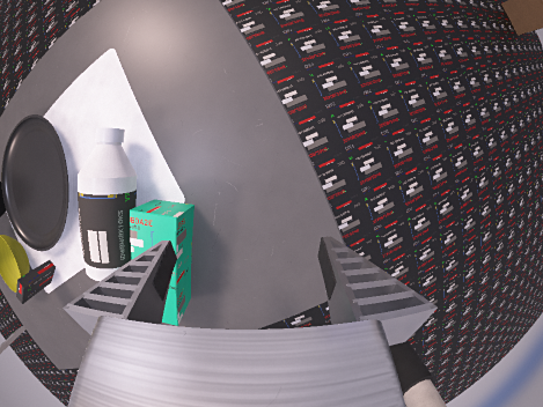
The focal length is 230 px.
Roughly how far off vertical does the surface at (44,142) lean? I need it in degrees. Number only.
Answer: 89
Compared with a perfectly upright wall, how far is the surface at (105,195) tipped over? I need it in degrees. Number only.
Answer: 54
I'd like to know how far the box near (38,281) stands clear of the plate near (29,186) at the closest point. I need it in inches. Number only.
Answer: 0.8
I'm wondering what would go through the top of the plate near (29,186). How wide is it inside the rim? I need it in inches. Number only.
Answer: 7.6
